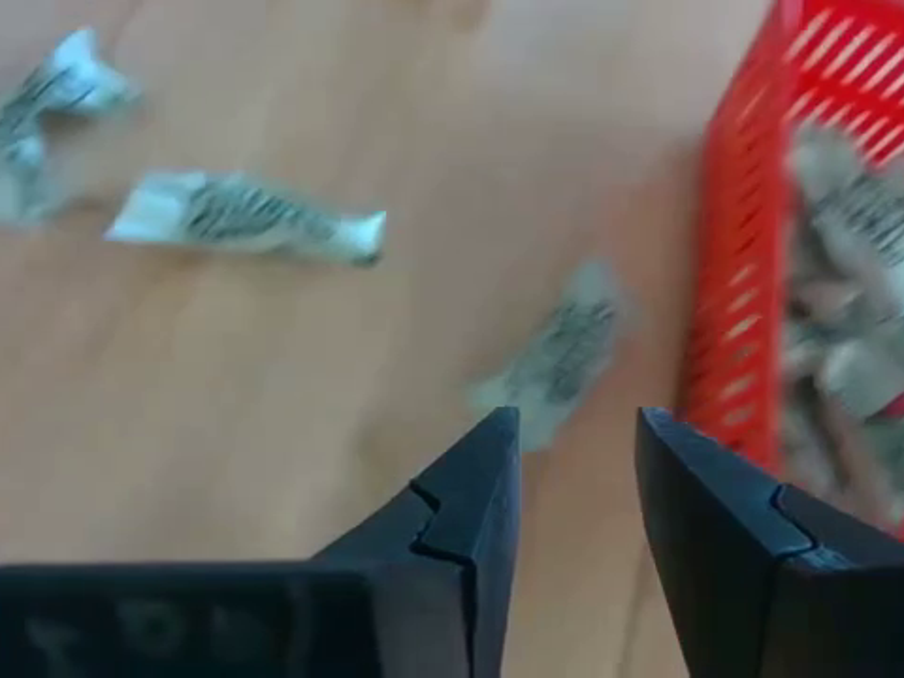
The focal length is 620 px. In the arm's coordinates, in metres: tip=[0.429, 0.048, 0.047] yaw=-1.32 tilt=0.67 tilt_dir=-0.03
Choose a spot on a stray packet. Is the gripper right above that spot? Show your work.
Stray packet: at (552, 358)
Spot straight below the gripper: (529, 464)
Offset right in the picture ~ 0.004 m
Offset up in the picture ~ 0.027 m
Picture right, in the arm's axes = (cos(yaw), sin(yaw)) = (cos(-1.32), sin(-1.32)) = (0.248, -0.969)
Picture up, in the arm's axes = (-sin(yaw), cos(yaw)) = (0.969, 0.248)
Move = offset right * picture right + offset up * picture up = 0.004 * (0.248, -0.969) + 0.027 * (0.969, 0.248) = (0.027, 0.003) m
New position = tip + move = (0.429, 0.048) + (0.027, 0.003) = (0.456, 0.051) m
Distance to move = sqrt(0.027**2 + 0.003**2) = 0.027 m
Lined up (within 0.02 m)? 0.027 >= 0.02, so no
